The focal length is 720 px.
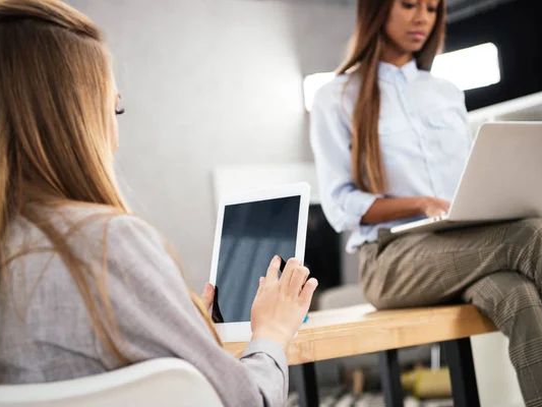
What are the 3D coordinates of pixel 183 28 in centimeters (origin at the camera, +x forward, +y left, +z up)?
(411, 50, 100)

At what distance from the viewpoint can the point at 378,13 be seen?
1.78 m

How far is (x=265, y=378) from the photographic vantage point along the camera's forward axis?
0.75 meters

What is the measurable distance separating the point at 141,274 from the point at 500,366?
1.61m

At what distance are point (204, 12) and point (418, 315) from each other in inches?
127

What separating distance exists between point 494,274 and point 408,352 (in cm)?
274

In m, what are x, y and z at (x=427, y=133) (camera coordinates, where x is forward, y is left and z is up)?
(1.77, -0.38, 0.17)

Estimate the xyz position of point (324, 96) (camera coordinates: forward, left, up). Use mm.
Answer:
(1748, -131, 261)

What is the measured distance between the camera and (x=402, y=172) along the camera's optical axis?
5.50ft

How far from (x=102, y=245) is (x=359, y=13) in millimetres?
1327

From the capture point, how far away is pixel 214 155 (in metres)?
4.11

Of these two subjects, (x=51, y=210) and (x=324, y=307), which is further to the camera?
(x=324, y=307)

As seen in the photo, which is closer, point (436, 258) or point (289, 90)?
point (436, 258)

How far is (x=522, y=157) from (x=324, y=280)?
319 centimetres

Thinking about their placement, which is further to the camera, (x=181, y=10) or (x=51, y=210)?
(x=181, y=10)

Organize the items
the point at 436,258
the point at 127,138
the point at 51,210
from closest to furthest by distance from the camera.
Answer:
the point at 51,210 → the point at 436,258 → the point at 127,138

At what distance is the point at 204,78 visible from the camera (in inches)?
163

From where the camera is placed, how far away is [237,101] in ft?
13.9

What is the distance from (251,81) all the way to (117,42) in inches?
33.2

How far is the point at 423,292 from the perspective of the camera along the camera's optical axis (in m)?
1.49

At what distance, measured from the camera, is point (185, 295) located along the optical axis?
0.68 metres

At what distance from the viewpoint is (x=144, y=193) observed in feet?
12.7

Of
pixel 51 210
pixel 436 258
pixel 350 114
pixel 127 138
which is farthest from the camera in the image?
pixel 127 138
